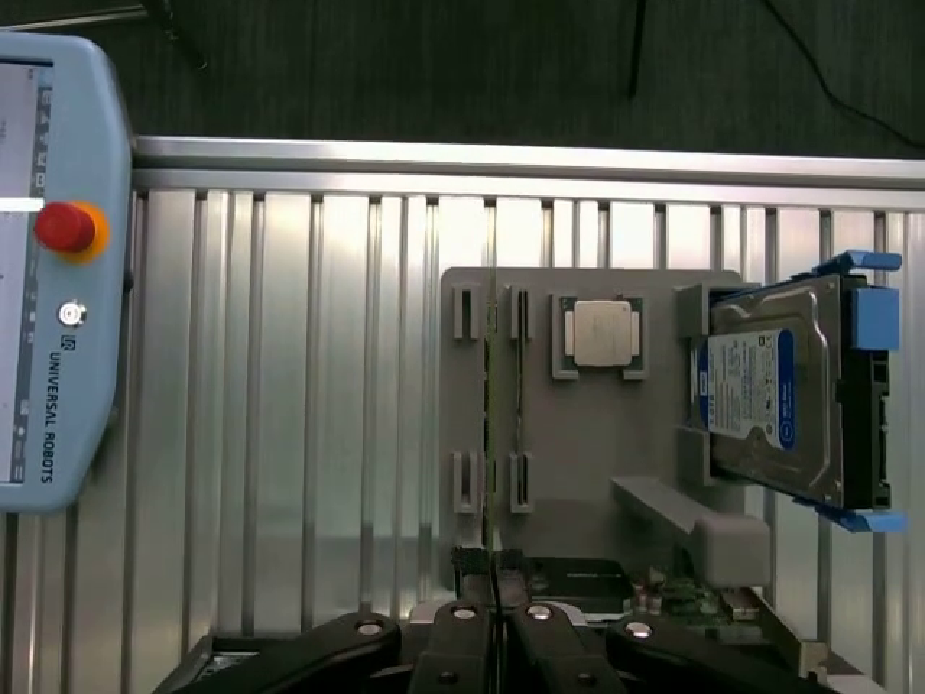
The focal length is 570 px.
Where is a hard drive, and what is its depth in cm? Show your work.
Location: (791, 386)
Opposite edges: (790, 493), (793, 280)
Size in the image = √((793 - 790)² + (493 - 280)²) = 213 px
Actual size ≈ 10.2 cm
Depth = focal length · actual size / size in the image = 570 · 10.2 / 213 = 27.3 cm
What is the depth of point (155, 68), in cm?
123.8
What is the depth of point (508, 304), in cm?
38.4
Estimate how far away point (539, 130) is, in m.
1.264
